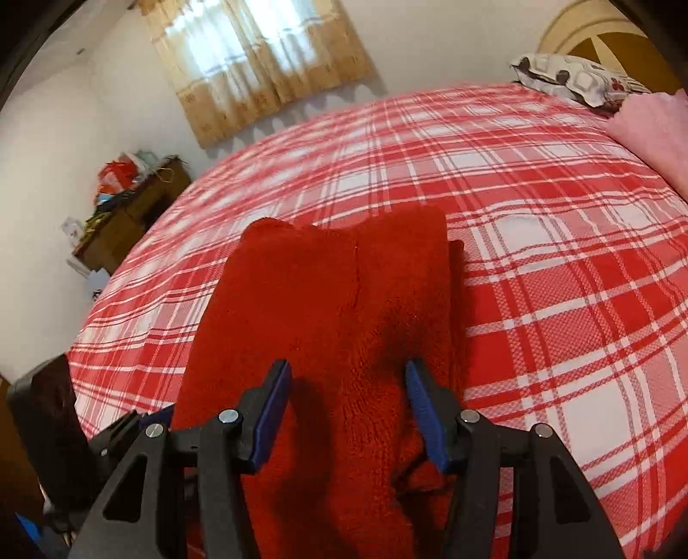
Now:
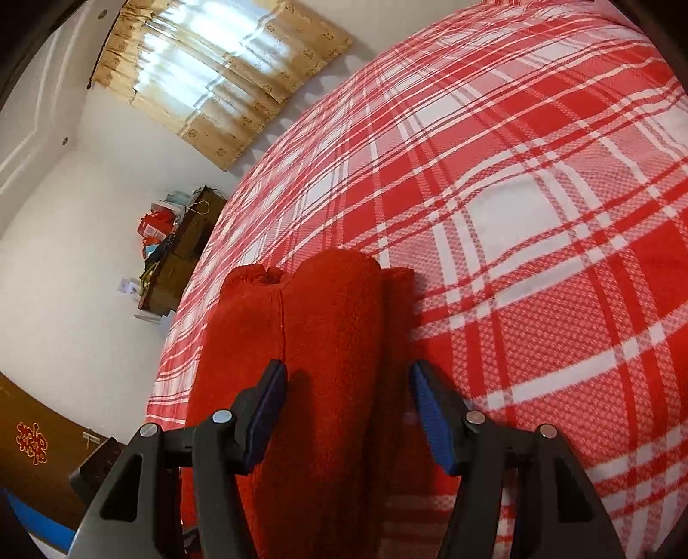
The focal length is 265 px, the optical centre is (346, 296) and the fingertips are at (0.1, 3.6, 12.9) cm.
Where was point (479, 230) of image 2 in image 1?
[503, 235]
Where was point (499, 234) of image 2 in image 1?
[517, 239]
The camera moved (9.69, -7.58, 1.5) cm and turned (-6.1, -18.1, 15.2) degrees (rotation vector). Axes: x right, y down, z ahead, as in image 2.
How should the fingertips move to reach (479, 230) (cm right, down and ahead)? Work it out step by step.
Match in image 1: (503, 235)
Lens distortion: too large to triangulate
Estimated depth ≈ 11.9 cm
Right of the camera ≈ 6.7 cm
Down from the camera ≈ -3.3 cm
Offset = (right, down, depth) − fingertips = (6.7, -3.3, 11.9) − (0.1, 3.6, 12.9) = (6.6, -6.9, -1.0) cm
Between the fingers? no
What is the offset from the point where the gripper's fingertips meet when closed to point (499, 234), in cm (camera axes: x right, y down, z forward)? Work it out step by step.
Match in image 1: (517, 239)
Lens distortion: too large to triangulate
Estimated depth ≈ 10.9 cm
Right of the camera ≈ 7.4 cm
Down from the camera ≈ -3.0 cm
Offset = (right, down, depth) − fingertips = (7.4, -3.0, 10.9) − (0.1, 3.6, 12.9) = (7.3, -6.6, -2.0) cm
Between the fingers? no
